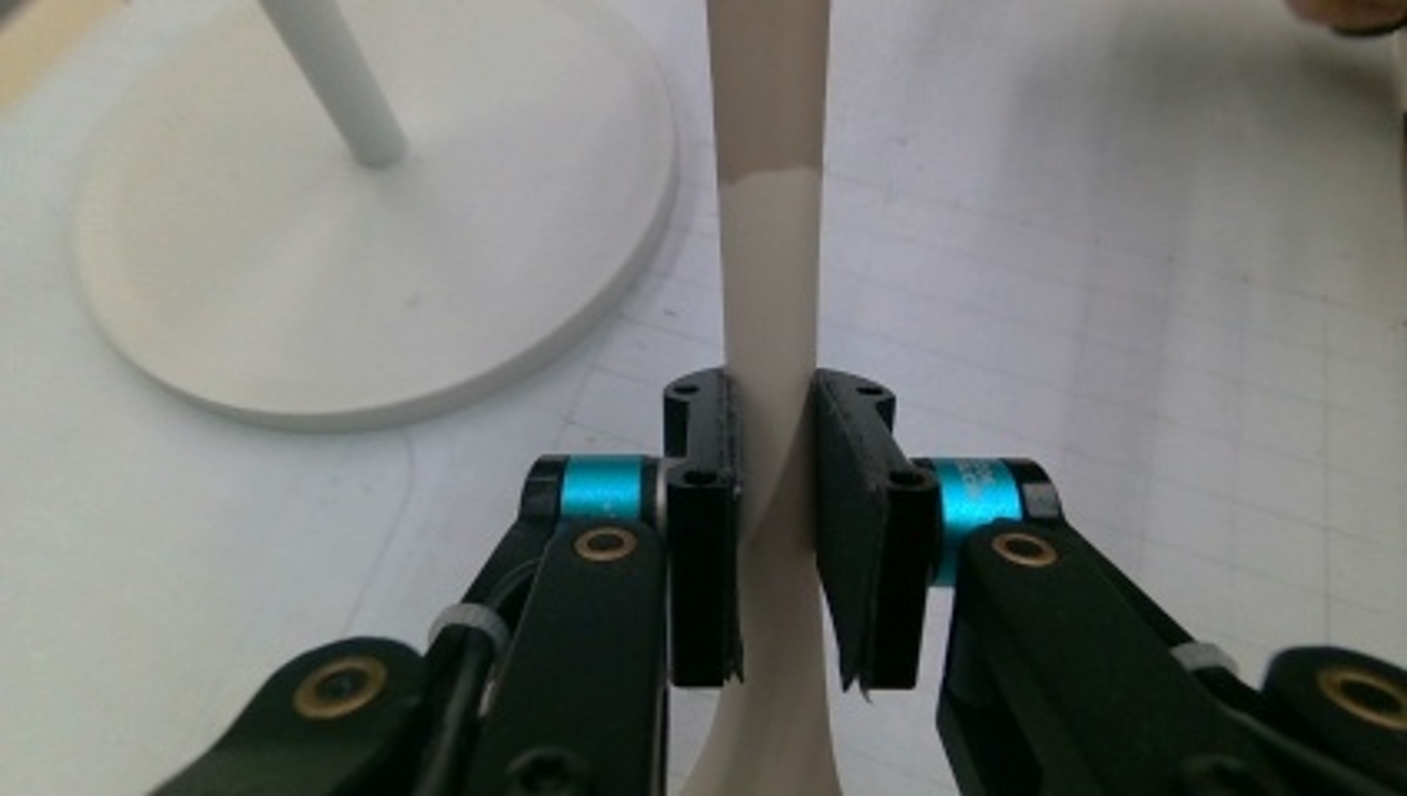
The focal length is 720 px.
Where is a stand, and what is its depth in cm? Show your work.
Location: (379, 250)
Opposite edges: (77, 215), (665, 215)
Apparent span = 665 − 77 = 588 px
Real span ≈ 20.1 cm
Depth = focal length × real span / apparent span = 720 × 20.1 / 588 = 24.6 cm
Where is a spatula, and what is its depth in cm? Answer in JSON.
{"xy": [764, 217], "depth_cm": 8.7}
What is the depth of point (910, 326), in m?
0.23
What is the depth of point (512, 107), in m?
0.26
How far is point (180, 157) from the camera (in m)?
0.26
